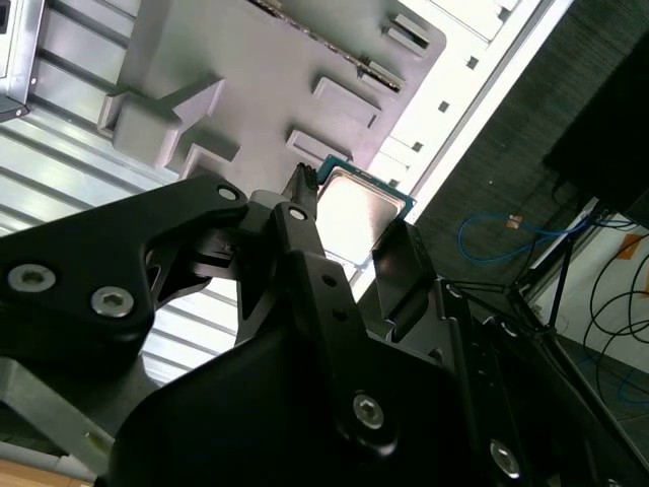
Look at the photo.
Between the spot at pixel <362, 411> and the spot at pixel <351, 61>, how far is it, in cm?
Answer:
It comes to 30 centimetres.
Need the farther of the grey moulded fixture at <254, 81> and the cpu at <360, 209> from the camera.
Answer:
I think the grey moulded fixture.
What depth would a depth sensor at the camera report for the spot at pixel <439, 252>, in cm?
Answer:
Roughly 141 centimetres.
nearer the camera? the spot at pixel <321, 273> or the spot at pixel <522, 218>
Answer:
The spot at pixel <321, 273>.
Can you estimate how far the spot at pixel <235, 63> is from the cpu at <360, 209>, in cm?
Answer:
About 22 centimetres.
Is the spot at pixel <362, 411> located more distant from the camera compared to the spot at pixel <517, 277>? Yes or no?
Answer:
no
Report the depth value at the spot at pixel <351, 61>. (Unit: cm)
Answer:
The spot at pixel <351, 61> sits about 31 centimetres away.
